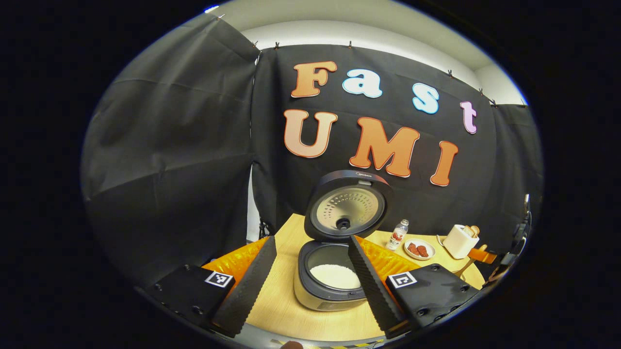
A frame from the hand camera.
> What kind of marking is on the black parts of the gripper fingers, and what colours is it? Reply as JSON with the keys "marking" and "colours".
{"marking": "square fiducial marker", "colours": ["black", "white"]}
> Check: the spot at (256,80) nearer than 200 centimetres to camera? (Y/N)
Y
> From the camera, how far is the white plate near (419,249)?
The distance from the camera to the white plate near (419,249) comes out to 58.3 centimetres.
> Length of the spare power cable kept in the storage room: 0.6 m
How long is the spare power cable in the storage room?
0.6 m
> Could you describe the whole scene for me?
A two-fingered gripper with black and orange parts reaches toward an open rice cooker on a light wooden table, seen through a round fisheye view. To the right of the cooker are a small bottle, a plate with reddish items on it and a white block-like object. Black cloth hangs behind the table, with large colourful letters spelling "Fast UMI".
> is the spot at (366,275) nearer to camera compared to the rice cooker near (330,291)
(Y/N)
Y
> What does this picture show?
It shows a gripper in front of an open rice cooker on a wooden table, with "Fast UMI" in big letters on a black curtain behind.
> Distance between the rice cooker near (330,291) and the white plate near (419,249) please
The distance separating the rice cooker near (330,291) and the white plate near (419,249) is roughly 64.4 centimetres.
